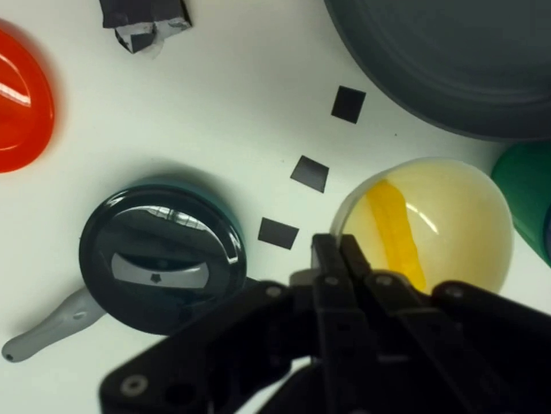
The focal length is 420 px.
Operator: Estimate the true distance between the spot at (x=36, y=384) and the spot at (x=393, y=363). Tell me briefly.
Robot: A string stretched from the spot at (x=36, y=384) to the spot at (x=393, y=363) would measure 37.3cm.
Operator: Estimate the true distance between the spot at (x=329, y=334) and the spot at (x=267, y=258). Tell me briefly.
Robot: A string stretched from the spot at (x=329, y=334) to the spot at (x=267, y=258) would measure 22.2cm.
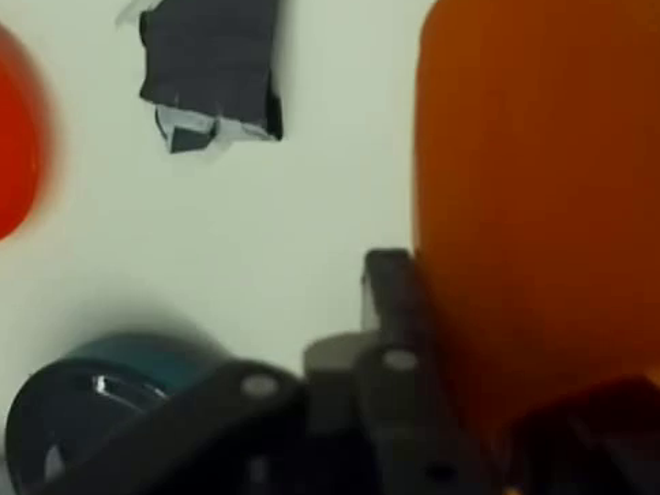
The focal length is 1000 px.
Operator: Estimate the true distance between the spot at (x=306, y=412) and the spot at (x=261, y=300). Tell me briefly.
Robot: A string stretched from the spot at (x=306, y=412) to the spot at (x=261, y=300) would measure 24.2cm.
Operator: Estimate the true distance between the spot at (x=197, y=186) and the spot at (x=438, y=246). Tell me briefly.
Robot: A string stretched from the spot at (x=197, y=186) to the spot at (x=438, y=246) would measure 21.0cm.
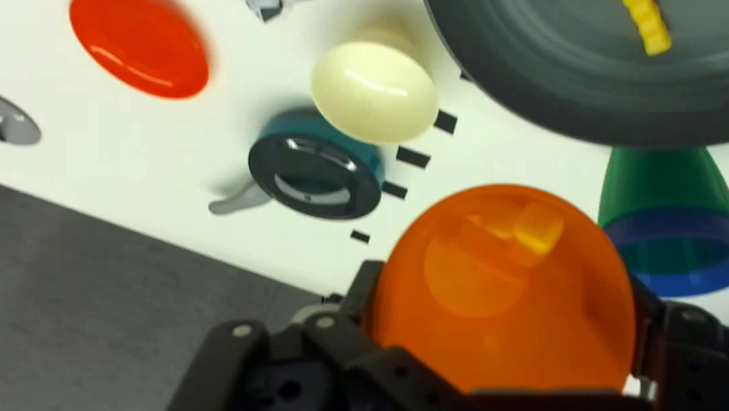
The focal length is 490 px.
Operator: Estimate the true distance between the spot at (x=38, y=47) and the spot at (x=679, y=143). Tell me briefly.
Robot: A string stretched from the spot at (x=38, y=47) to the spot at (x=679, y=143) would measure 47.0cm.
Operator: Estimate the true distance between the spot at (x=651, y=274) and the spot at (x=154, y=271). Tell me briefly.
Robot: A string stretched from the spot at (x=651, y=274) to the spot at (x=154, y=271) would measure 92.1cm.
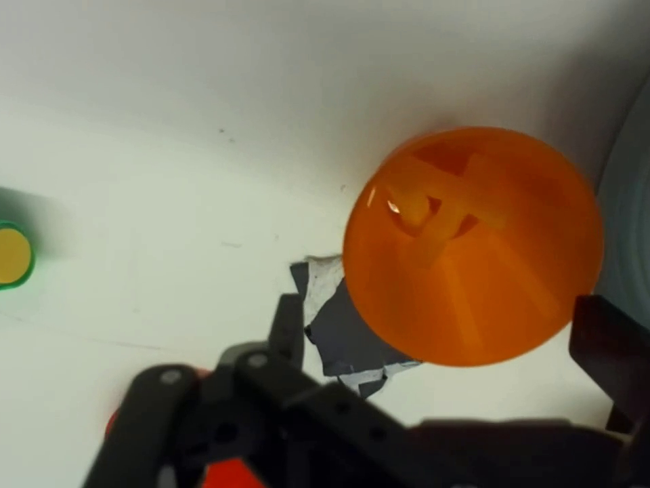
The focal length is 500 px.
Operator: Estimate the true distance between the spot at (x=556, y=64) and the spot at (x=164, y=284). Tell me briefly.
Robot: A string stretched from the spot at (x=556, y=64) to the spot at (x=164, y=284) would measure 20.6cm.
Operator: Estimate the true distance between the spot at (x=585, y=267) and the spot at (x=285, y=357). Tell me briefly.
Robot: A string stretched from the spot at (x=585, y=267) to the spot at (x=285, y=357) would measure 10.3cm.
